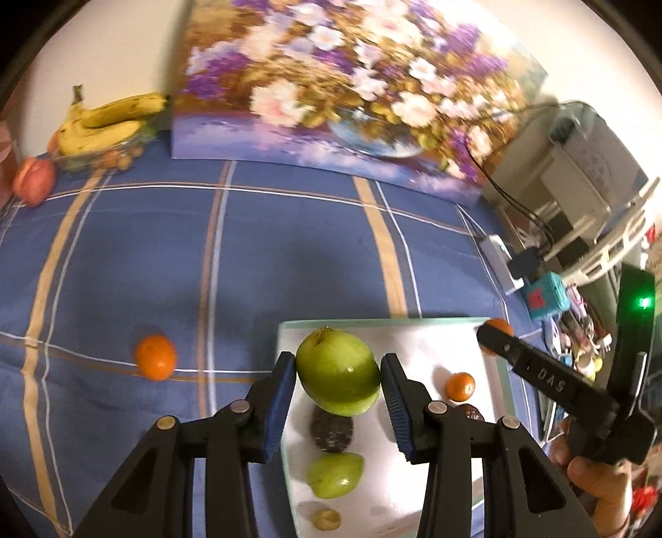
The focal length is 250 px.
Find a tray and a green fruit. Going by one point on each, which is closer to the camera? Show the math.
Tray: at (435, 348), depth: about 28.2 cm
Green fruit: at (336, 366), depth: about 9.9 cm
Depths: 9.9 < 28.2
Answer: green fruit
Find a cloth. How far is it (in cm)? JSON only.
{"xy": [203, 253], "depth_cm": 23.7}
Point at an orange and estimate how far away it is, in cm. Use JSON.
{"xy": [155, 355], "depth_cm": 15.8}
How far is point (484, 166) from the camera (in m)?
0.399
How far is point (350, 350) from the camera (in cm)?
10.4
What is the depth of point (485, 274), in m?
0.390
